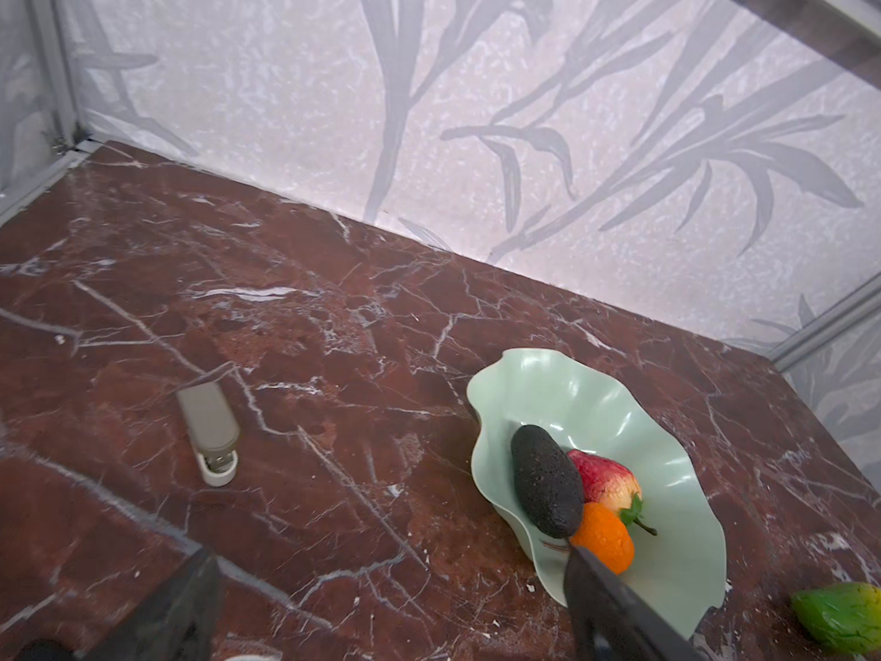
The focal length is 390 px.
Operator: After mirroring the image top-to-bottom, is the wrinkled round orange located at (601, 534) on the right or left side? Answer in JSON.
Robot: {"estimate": "right"}
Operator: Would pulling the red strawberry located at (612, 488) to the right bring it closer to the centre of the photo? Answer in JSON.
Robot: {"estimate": "no"}
